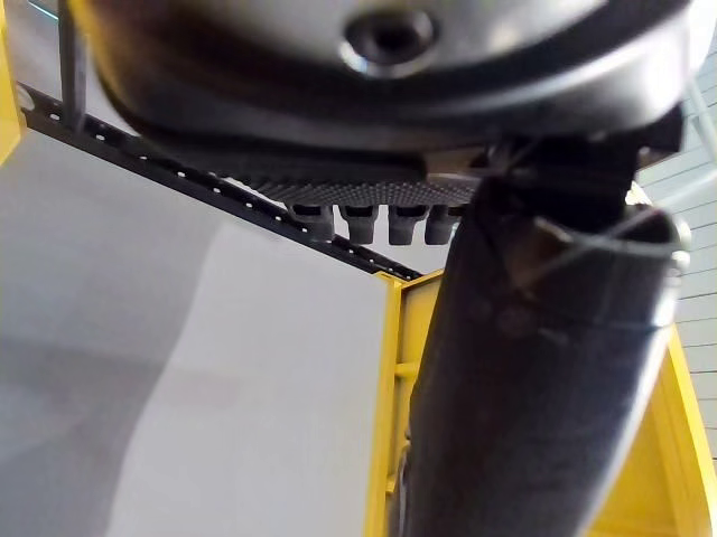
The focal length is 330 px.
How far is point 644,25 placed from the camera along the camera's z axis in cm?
3.7

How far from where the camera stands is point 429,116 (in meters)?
0.043

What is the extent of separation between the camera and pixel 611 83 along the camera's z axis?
0.040 metres

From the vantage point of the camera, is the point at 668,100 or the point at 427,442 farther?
the point at 427,442

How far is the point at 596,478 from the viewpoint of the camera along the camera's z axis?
0.055 meters

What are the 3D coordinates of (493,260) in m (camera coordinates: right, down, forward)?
(0.018, -0.005, 0.053)

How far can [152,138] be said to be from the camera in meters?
0.047

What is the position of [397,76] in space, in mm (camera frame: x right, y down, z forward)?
(3, -26, 41)

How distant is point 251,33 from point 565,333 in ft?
0.186

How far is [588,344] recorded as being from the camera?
4.9 cm

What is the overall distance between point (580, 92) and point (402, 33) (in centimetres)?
2.2

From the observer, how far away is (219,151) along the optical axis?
0.048 meters

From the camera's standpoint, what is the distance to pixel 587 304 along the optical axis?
4.8 cm

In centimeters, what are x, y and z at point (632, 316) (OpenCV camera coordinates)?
(3.6, 0.4, 4.7)

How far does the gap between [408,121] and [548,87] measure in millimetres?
17

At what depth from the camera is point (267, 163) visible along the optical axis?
5.1 centimetres

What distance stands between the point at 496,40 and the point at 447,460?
64 mm

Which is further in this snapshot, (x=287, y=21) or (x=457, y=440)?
(x=457, y=440)

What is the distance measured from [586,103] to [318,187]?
0.044 metres

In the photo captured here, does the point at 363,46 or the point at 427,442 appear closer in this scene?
the point at 363,46

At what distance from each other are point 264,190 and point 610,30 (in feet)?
0.190
